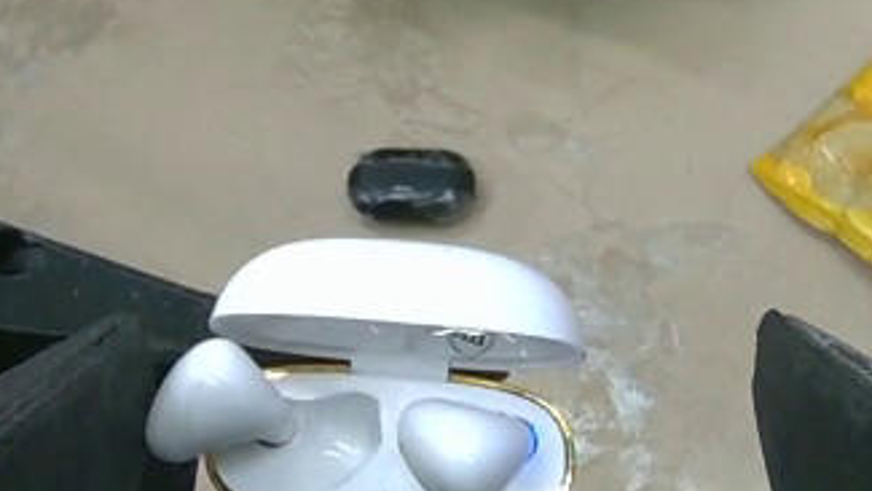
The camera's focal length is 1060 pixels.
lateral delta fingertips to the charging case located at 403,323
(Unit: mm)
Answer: left 7
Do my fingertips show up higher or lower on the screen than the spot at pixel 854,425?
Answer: higher
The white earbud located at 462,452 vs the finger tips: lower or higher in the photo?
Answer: lower
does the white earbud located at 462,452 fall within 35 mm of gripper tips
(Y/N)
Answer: Y
